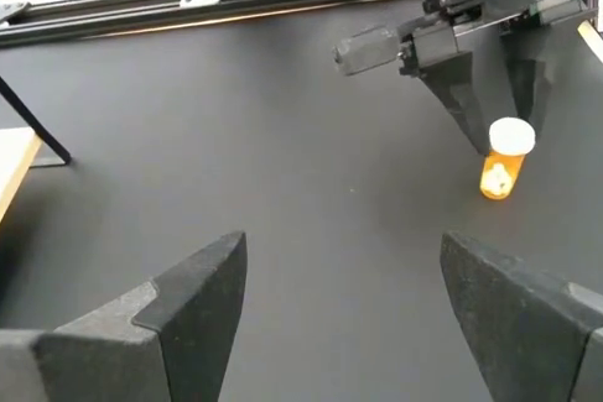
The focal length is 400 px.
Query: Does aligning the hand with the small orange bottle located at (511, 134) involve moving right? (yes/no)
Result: Yes.
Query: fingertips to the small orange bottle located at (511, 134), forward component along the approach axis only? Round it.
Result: 16 centimeters.
